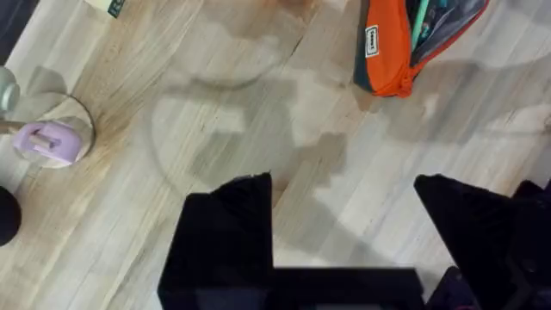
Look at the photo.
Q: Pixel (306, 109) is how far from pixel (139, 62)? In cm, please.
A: approx. 23.8cm
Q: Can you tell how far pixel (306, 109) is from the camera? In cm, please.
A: approx. 45.0cm
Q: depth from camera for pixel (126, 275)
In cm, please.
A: approx. 44.8cm
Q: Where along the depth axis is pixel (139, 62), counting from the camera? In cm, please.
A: approx. 42.5cm
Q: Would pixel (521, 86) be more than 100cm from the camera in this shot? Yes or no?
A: no
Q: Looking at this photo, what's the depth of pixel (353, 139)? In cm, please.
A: approx. 46.0cm
